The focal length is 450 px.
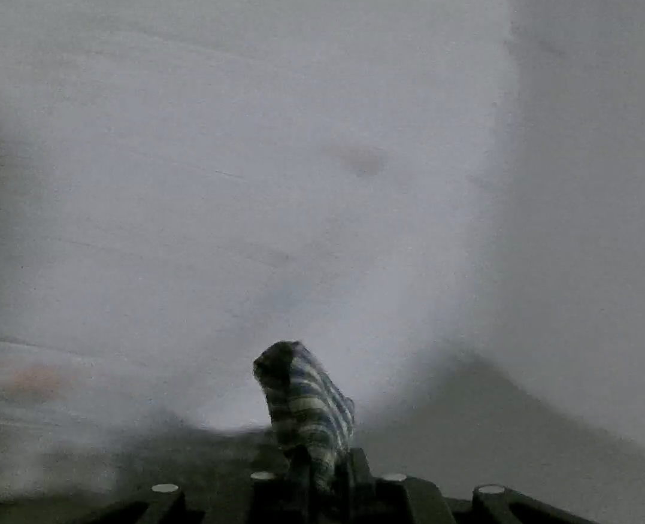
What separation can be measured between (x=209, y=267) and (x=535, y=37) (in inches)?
34.22

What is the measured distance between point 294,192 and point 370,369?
0.996 ft

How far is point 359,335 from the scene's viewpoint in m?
0.651

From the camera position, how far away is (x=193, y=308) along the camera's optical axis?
1.591ft

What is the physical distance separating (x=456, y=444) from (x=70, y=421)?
566 millimetres

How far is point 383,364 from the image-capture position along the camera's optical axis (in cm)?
69.7

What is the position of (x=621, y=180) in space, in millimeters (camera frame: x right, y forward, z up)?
(594, 756, 193)

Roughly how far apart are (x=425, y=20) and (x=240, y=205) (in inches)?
17.35

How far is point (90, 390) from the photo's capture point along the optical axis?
0.415 m

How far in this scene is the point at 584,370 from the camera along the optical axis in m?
0.813

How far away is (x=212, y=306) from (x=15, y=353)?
227 millimetres

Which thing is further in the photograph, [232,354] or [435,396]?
[435,396]

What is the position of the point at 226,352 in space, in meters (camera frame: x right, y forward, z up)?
(-0.115, 0.516, -0.105)

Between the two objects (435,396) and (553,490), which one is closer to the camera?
(553,490)

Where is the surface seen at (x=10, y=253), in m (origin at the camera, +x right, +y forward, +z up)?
(-0.303, 0.363, 0.024)

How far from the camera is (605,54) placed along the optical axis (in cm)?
74.8

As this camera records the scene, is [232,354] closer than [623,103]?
Yes

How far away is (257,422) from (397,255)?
0.319 metres

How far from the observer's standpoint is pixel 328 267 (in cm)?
59.5

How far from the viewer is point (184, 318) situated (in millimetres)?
480

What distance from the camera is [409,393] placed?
762 millimetres
